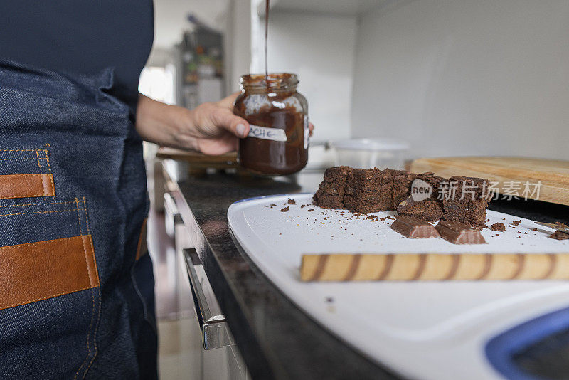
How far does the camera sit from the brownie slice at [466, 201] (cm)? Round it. About 45 cm.
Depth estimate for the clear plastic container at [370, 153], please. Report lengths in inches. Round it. About 29 in.
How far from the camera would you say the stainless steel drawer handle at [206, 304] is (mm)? About 423 mm.
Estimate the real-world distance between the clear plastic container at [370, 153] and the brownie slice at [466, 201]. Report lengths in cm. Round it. About 31 cm.
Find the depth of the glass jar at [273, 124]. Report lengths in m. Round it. About 0.55 m.
